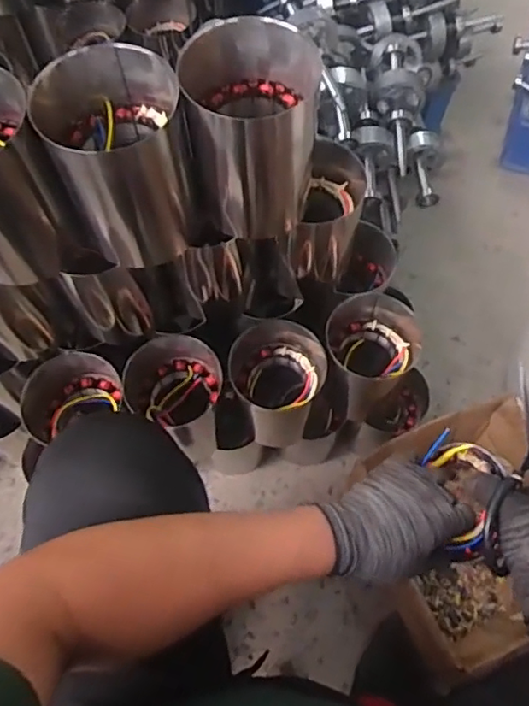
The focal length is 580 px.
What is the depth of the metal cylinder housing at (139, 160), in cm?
55.2
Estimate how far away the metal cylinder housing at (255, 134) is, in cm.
57.0
